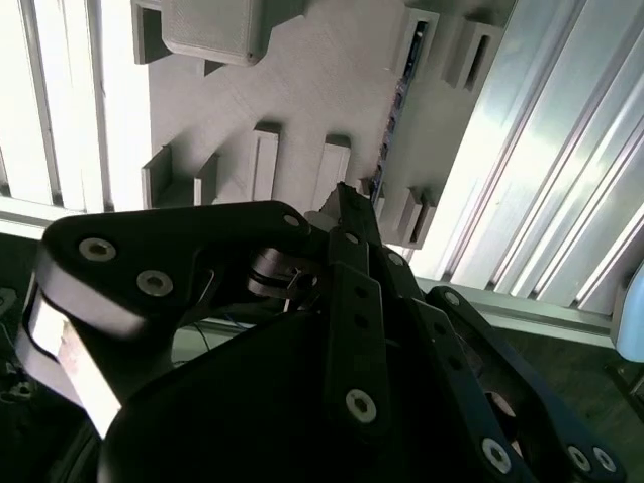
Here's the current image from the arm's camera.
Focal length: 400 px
In the actual world, the spot at pixel x=518, y=71 is how far from the spot at pixel x=528, y=119? Answer: roughly 3.3 centimeters
What's the camera's distance to the spot at pixel x=528, y=119? Answer: roughly 26.2 centimeters
What is the Euclidean distance between the spot at pixel x=465, y=75 and the spot at pixel x=73, y=65? Answer: roughly 24.2 centimeters
How much distance lies between the spot at pixel x=240, y=95 and the spot at pixel x=64, y=84, point to point? Answer: roughly 11.8 centimeters
Depth order question: does the spot at pixel x=562, y=433 come after the spot at pixel x=64, y=84 going away from the camera? Answer: no
The spot at pixel x=465, y=75 — depth? Answer: roughly 22.1 centimeters
